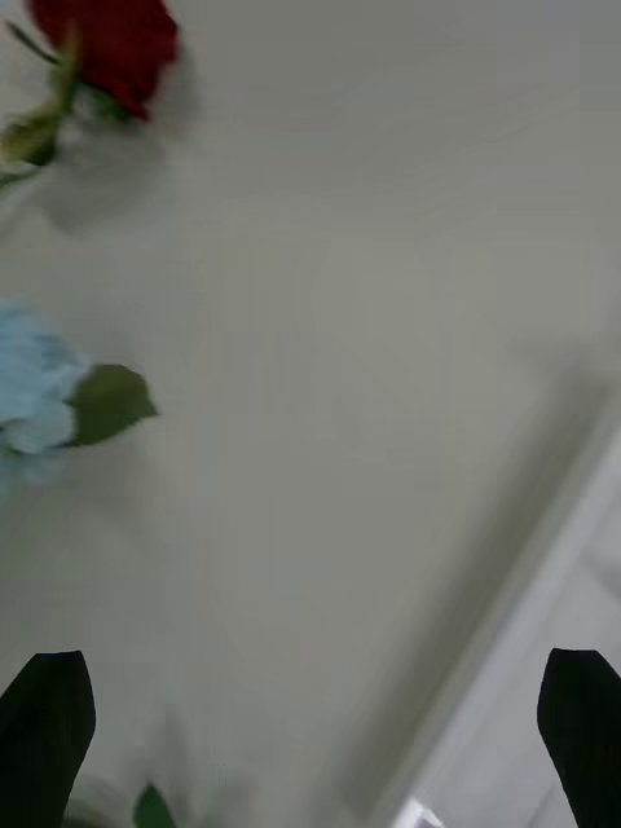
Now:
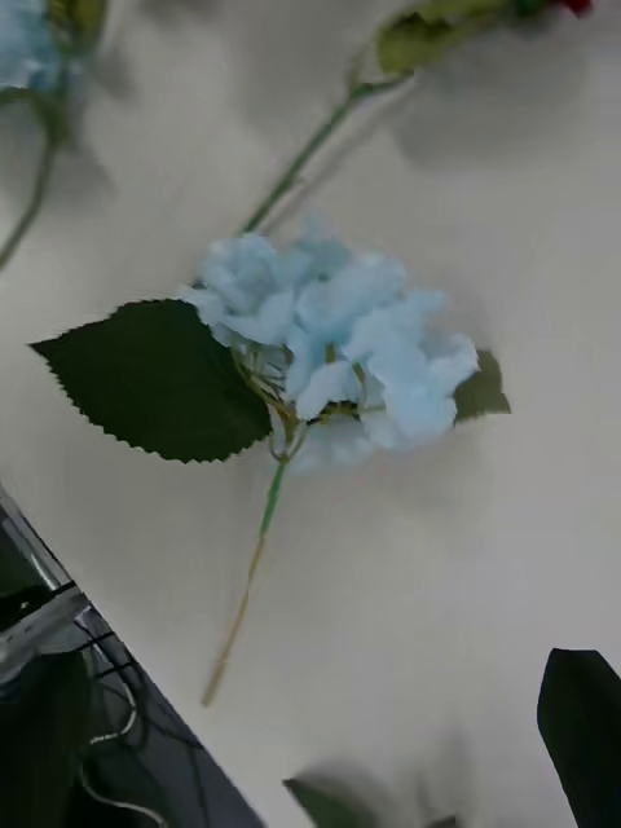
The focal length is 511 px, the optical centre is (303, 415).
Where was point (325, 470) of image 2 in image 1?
[25, 497]
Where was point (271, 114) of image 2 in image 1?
out of view
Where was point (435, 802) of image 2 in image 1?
[163, 791]
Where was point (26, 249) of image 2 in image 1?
out of view
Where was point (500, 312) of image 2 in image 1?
[138, 339]
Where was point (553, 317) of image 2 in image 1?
[176, 337]
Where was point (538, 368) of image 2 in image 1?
[173, 378]
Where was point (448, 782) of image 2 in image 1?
[170, 765]
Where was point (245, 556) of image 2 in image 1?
out of view
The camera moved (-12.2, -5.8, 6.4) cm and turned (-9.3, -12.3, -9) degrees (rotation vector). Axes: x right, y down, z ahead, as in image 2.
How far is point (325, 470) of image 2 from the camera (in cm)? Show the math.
Same point in image 1: (25, 497)
Lens distortion: small
Without the rotation = (25, 497) rotated by (9.3, 12.3, 9) degrees = (153, 378)
Shift in x = 153 - 325 = -172 px
Pixels from centre = 153 - 303 = -150 px
Depth = (focal length · move right - pixels from centre · move ahead) / shift = (511 · (-12.2) - (-150) · 6.4) / (-172) = (-6234.2 - (-960)) / (-172) = -5274.2 / (-172) = 30.7 cm
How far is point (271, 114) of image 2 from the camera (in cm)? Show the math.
Same point in image 1: out of view, so can't triangulate
Depth ≈ 29.5 cm
